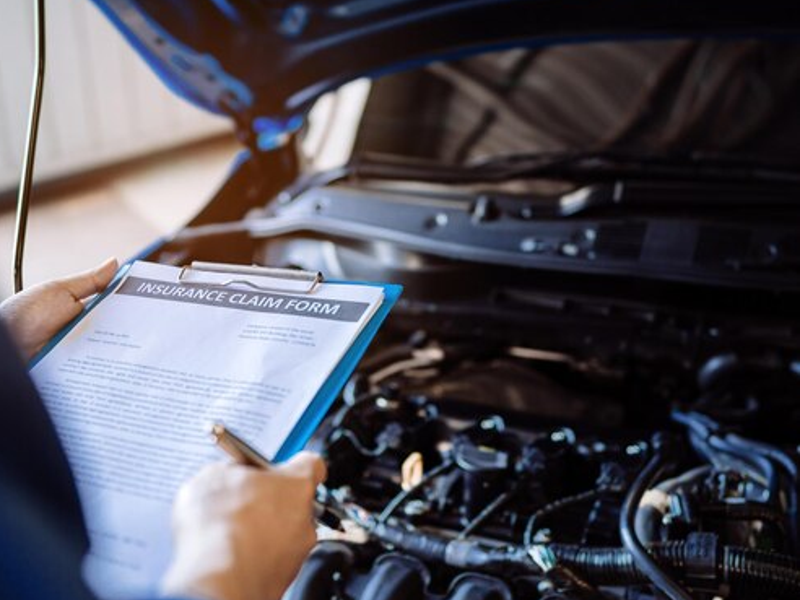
Determine the length of the metal clip on clipboard. Tell me briefly.

117 mm, roughly.

check: width of the insurance claim form < 400 mm?

yes

How far back from the lens is the pen at <264, 464>? Tell me briefly.

Looks like 982 mm.

